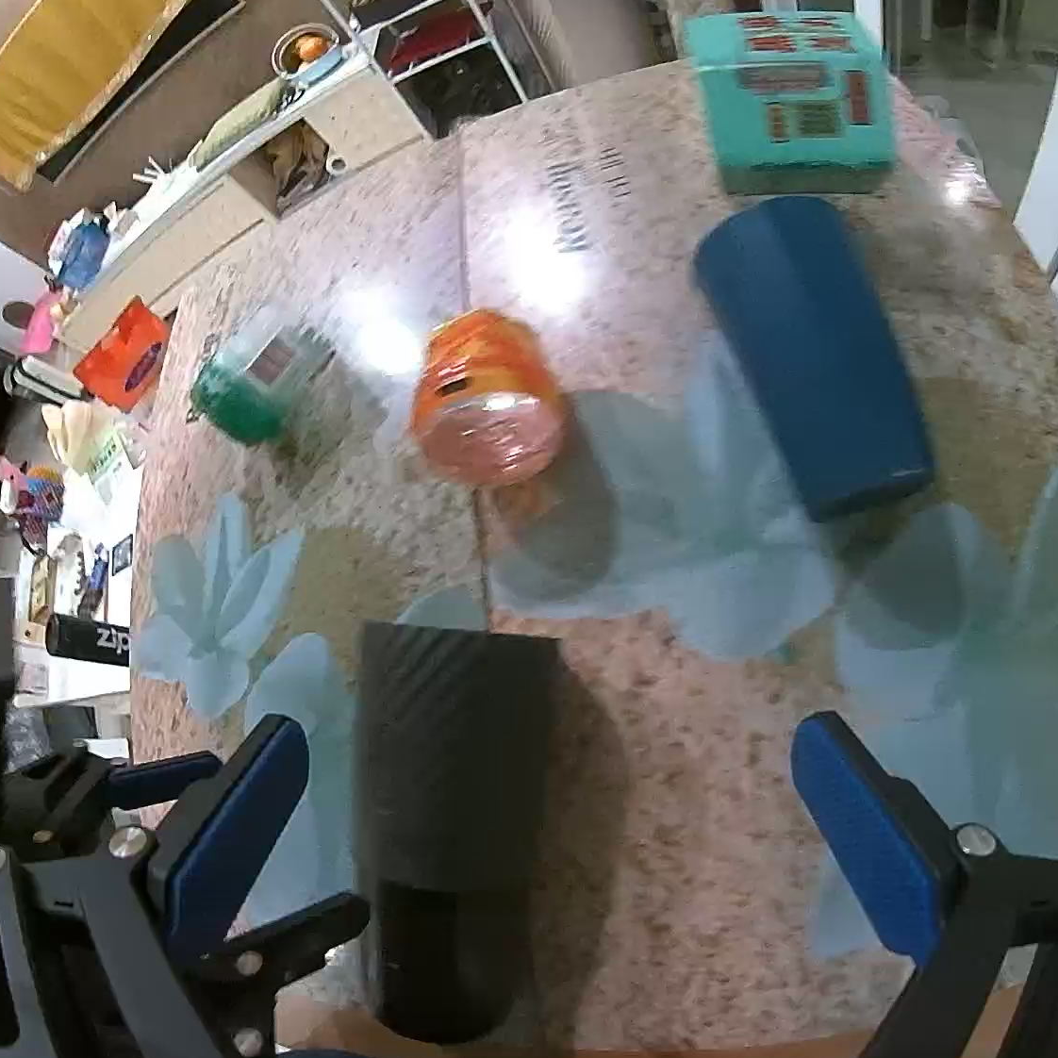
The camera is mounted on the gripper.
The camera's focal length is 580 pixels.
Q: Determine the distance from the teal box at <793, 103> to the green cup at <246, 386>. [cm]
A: 31.6 cm
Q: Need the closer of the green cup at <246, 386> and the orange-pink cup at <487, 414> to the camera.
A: The orange-pink cup
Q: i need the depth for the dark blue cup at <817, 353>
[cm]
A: 17.4 cm
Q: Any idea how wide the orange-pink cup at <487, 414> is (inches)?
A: 2.5 in
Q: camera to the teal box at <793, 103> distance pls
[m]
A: 0.181 m
